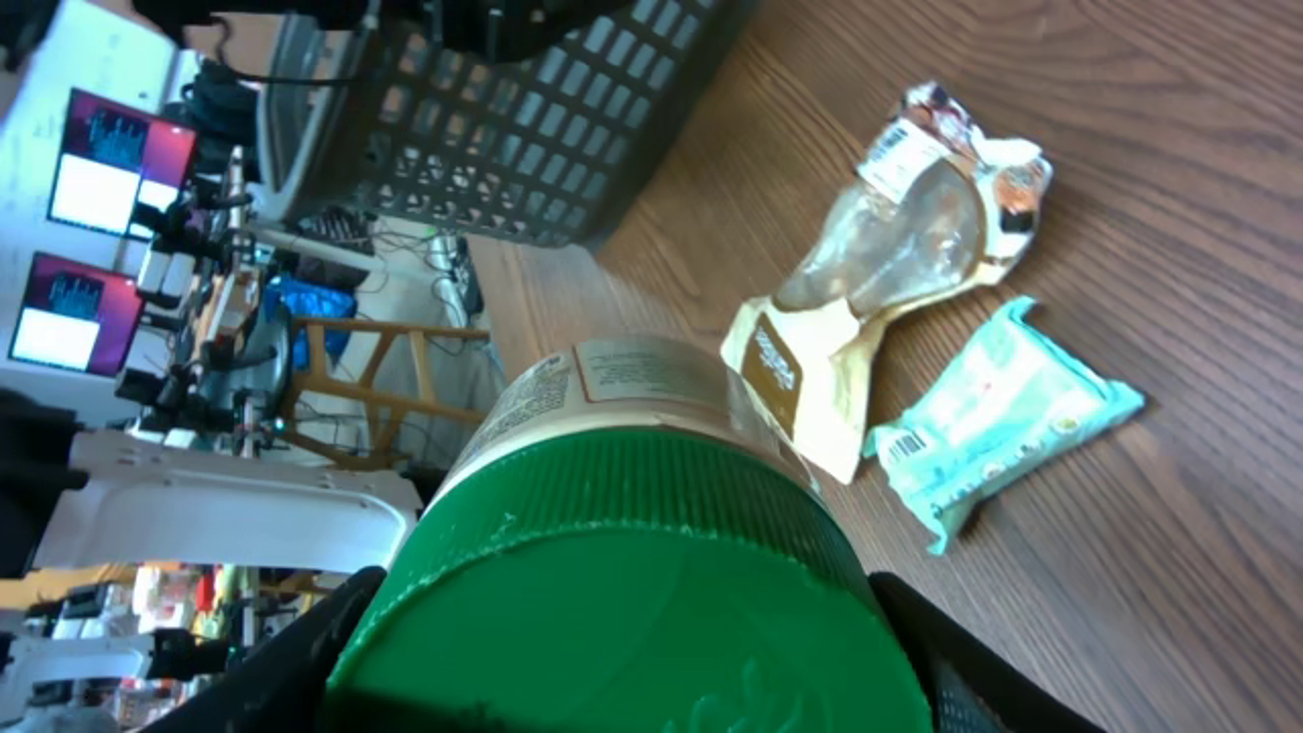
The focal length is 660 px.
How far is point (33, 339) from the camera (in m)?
3.55
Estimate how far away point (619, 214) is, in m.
0.63
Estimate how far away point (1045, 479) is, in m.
0.33
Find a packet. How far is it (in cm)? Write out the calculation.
Pixel: (1021, 404)
Edge pixels: (892, 487), (1072, 357)
Apparent size = sqrt((1072 - 892)^2 + (487 - 357)^2) = 222 px
Physical size ≈ 10.9 cm
Depth = focal length * physical size / apparent size = 660 * 10.9 / 222 = 32.4 cm
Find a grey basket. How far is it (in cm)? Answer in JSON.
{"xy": [510, 151], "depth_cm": 52.4}
